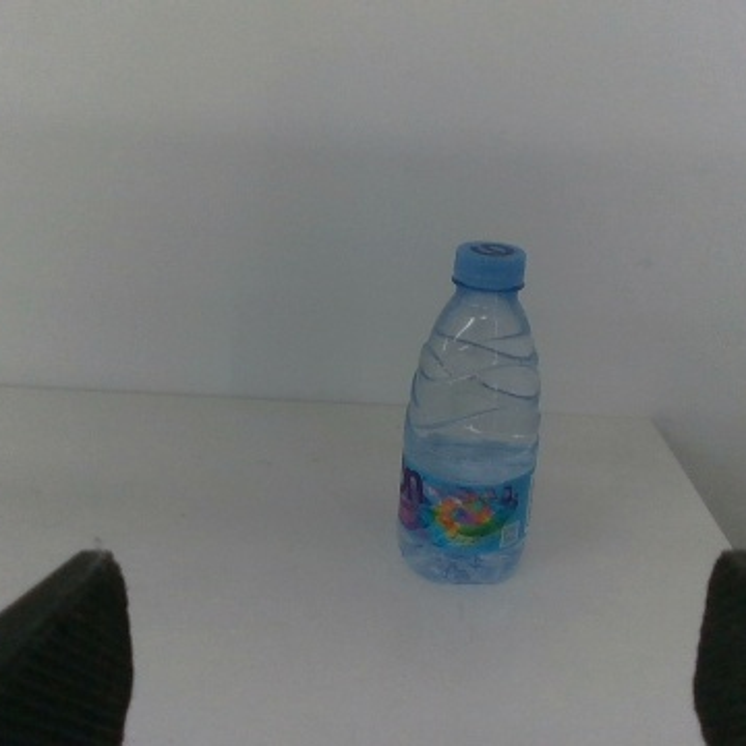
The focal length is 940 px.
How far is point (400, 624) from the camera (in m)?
0.448
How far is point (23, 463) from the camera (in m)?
0.562
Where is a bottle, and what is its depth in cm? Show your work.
Pixel: (475, 417)
Opposite edges: (460, 580), (485, 244)
Size in pixels = √((485 − 460)² + (580 − 244)²) = 337 px
Actual size ≈ 16.5 cm
Distance from the camera = focal length × actual size ÷ size in pixels = 940 × 16.5 ÷ 337 = 46.0 cm
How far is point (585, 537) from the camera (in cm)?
53.0
